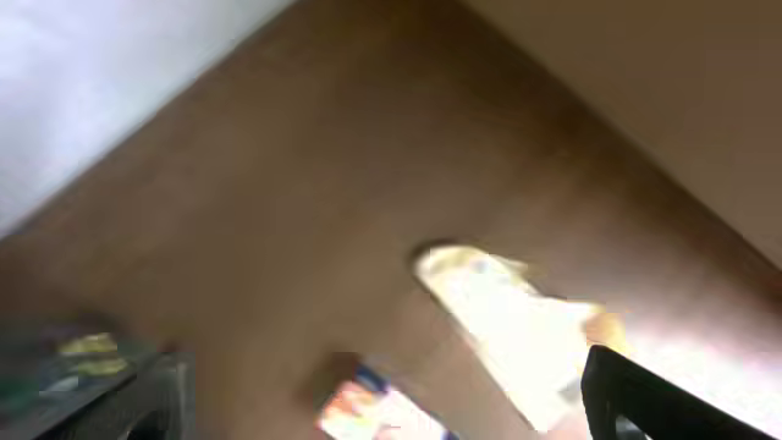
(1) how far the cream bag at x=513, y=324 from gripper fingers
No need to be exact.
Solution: 40 cm.
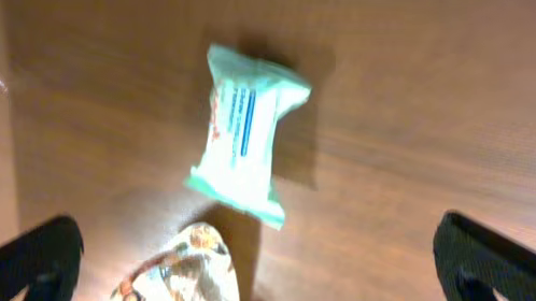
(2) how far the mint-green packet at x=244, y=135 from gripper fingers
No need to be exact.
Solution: 16 cm.
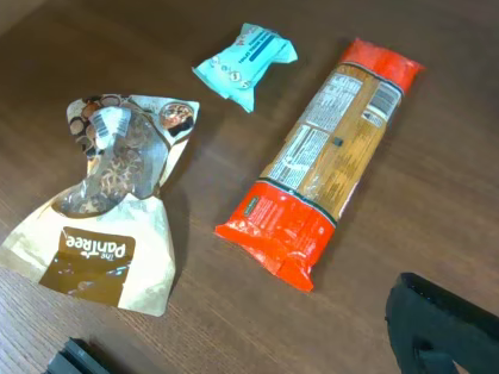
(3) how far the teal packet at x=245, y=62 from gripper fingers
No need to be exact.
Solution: 37 cm.
